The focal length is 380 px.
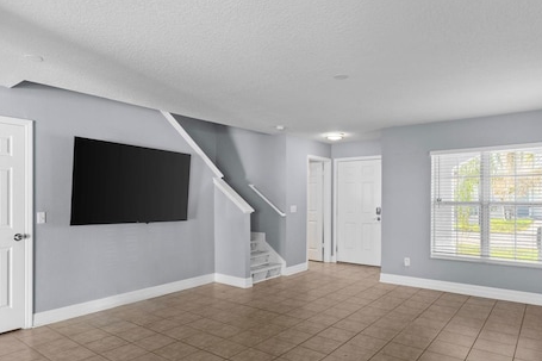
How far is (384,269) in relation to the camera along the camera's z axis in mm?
6042

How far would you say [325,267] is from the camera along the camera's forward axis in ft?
23.9

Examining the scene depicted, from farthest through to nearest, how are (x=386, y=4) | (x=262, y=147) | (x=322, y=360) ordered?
(x=262, y=147), (x=322, y=360), (x=386, y=4)

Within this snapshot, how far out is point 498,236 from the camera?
5120 millimetres

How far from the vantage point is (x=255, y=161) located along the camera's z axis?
268 inches

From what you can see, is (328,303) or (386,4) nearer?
(386,4)

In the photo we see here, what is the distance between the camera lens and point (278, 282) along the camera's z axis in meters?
6.01

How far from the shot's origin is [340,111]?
4.90 meters

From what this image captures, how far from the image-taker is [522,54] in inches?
121

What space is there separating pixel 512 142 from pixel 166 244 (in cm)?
480

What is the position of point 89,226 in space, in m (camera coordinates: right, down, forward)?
(-2.12, 0.55, 4.39)

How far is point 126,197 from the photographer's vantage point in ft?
15.2

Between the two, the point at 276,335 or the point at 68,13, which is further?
the point at 276,335

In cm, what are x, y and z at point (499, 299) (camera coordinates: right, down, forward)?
(299, 157, 502)

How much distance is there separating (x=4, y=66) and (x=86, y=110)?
4.09ft

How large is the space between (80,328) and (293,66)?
11.1ft

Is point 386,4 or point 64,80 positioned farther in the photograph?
point 64,80

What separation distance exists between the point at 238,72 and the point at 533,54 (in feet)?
7.67

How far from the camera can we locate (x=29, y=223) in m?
3.88

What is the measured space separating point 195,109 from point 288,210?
262 centimetres

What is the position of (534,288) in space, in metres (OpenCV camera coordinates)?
(3.31, 1.37, 4.86)

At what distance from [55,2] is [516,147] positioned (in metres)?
5.24

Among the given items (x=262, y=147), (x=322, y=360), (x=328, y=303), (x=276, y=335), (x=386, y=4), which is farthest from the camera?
(x=262, y=147)
